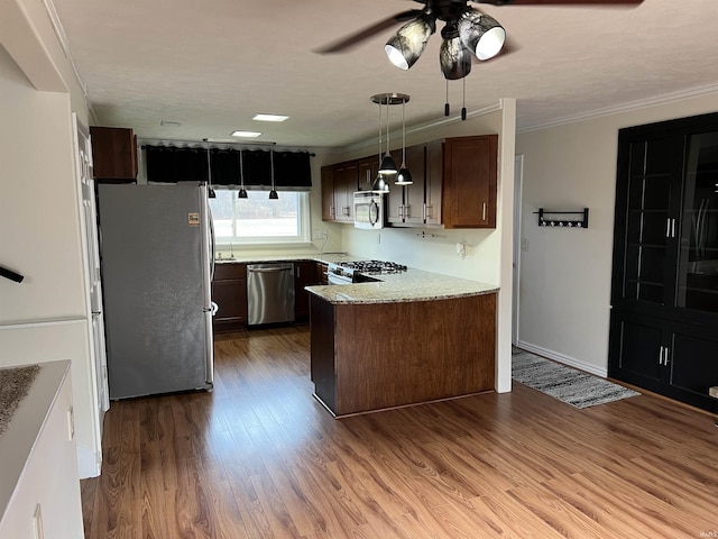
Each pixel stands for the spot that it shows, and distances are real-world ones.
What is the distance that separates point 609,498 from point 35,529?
255 cm

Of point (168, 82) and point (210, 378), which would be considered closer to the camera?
point (168, 82)

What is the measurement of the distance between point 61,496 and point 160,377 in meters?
2.52

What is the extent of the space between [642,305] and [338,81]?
9.80ft

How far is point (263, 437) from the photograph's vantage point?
3.33 meters

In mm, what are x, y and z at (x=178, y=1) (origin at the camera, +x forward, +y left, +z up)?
(2016, 718, 1067)

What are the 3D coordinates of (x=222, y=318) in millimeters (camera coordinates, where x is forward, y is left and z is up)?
(6133, 1654, -592)

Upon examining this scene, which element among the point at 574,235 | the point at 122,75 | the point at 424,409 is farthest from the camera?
the point at 574,235

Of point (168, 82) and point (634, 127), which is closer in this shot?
point (168, 82)

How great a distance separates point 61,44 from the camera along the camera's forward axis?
241 cm

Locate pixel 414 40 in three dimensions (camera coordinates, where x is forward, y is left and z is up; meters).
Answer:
(1.55, -0.17, 0.70)

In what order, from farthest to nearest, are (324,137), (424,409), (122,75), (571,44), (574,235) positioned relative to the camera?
(324,137) > (574,235) > (424,409) > (122,75) > (571,44)

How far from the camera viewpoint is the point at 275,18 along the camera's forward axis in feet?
7.22

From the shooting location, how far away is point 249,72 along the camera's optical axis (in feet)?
10.0

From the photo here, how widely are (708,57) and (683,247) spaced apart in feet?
4.93

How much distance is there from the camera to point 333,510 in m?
2.52

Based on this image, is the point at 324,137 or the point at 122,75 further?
the point at 324,137

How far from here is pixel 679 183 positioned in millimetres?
3814

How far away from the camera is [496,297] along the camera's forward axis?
4.03 m

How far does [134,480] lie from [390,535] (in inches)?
58.0

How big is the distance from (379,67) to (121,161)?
211 centimetres

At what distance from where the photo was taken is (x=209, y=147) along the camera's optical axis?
632 centimetres

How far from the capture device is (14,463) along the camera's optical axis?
45.0 inches
